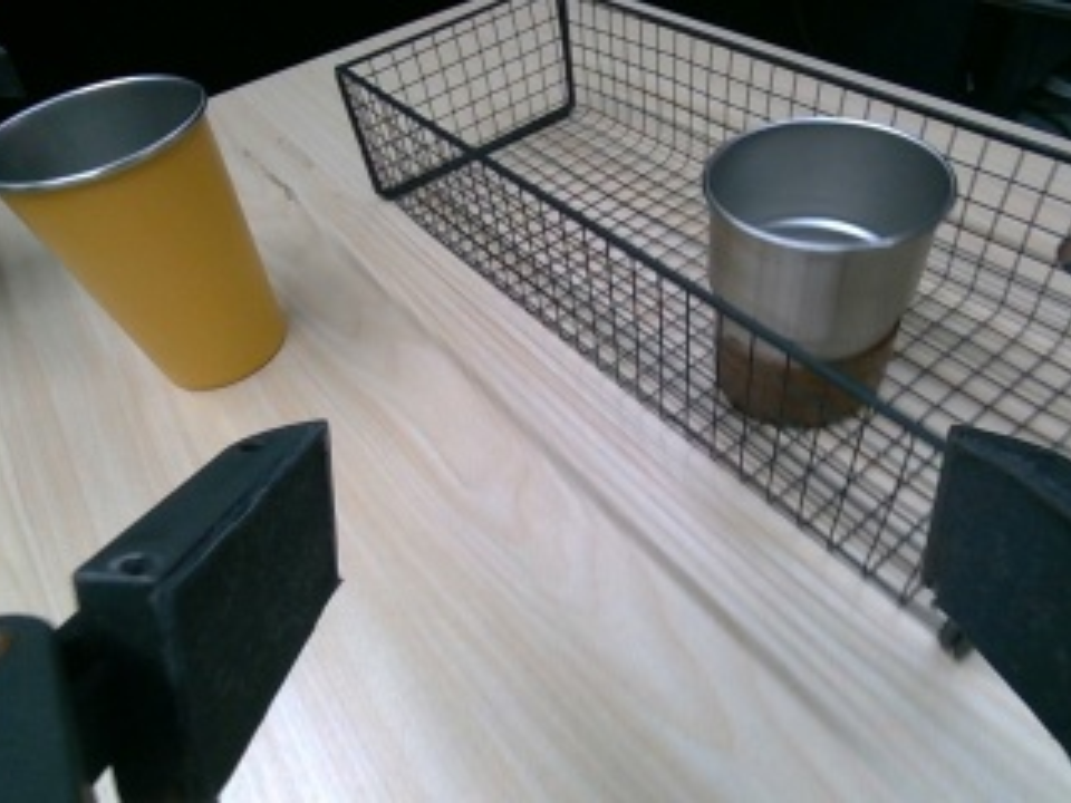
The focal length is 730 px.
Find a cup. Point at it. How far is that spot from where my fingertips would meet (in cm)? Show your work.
Where the fingertips would meet: at (615, 443), depth ≈ 11.2 cm
Cup: at (152, 276), depth ≈ 27.8 cm
Forward = object depth - fingertip depth = 27.8 - 11.2 = 16.6 cm
Right of the fingertips ≈ -16.5 cm
Down from the fingertips ≈ -5.5 cm
Straight-line distance = √(forward² + right² + down²) = √(16.6² + (-16.5)² + (-5.5)²) = 24.0 cm
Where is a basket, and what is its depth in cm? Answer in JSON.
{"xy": [547, 112], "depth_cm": 47.2}
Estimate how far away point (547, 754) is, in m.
0.207
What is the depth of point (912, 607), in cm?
22.4
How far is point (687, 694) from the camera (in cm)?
21.4
